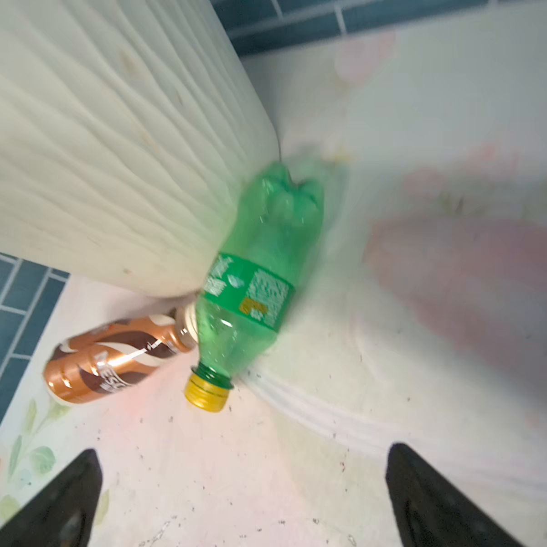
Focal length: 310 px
<question>To drag the brown bottle @ (103, 359) toward the middle of the image, which side of it do you hold, left or right?
1) left
2) right</question>
<answer>2)</answer>
<question>Turn the photo upside down with a half-turn. Is the green plastic bottle @ (252, 280) then to the left or right of the brown bottle @ (103, 359)?
1) left
2) right</question>
<answer>1)</answer>
